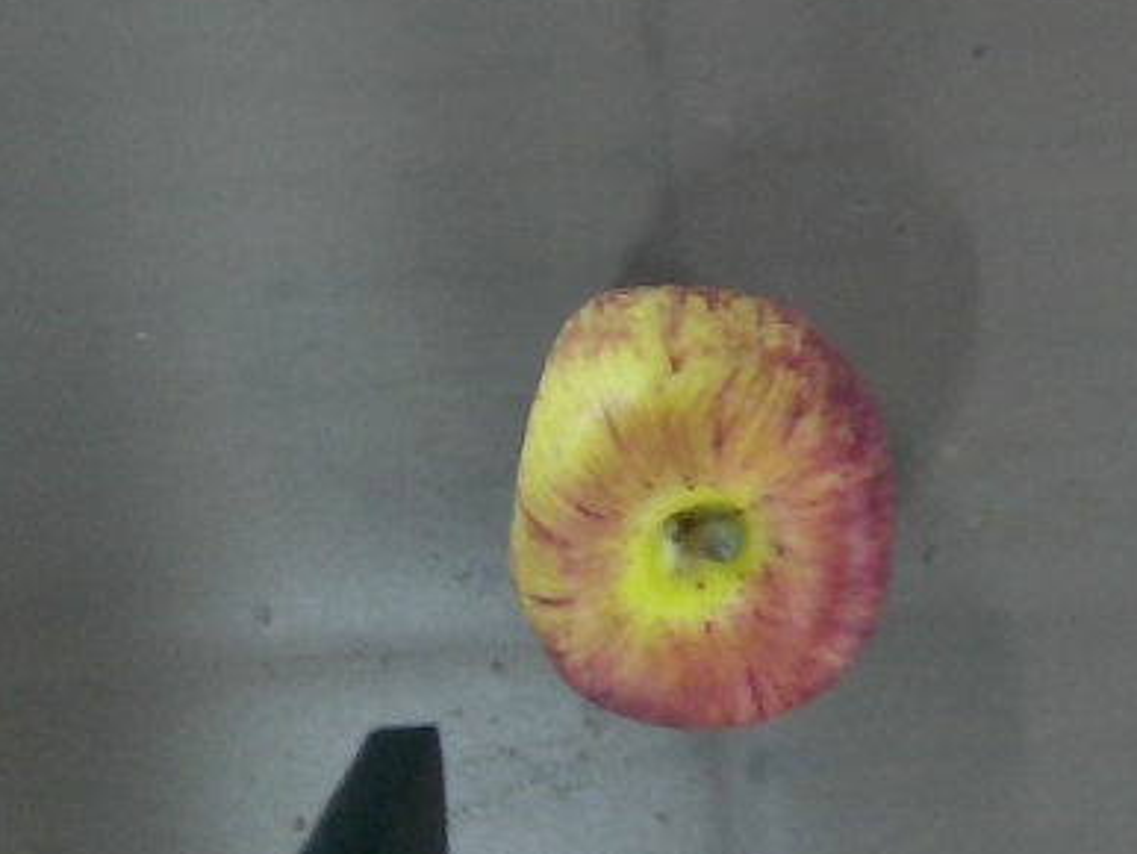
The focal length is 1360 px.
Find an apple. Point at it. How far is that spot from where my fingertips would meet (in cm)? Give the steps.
Where the fingertips would meet: pixel (855, 764), depth ≈ 16.0 cm
Apple: pixel (702, 519), depth ≈ 19.4 cm
Forward = object depth - fingertip depth = 19.4 - 16.0 = 3.4 cm
Right of the fingertips ≈ -1.9 cm
Down from the fingertips ≈ -2.2 cm
Straight-line distance = √(forward² + right² + down²) = √(3.4² + (-1.9)² + (-2.2)²) = 4.5 cm
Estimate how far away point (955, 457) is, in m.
0.25
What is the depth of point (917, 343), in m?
0.25
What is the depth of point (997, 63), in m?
0.25
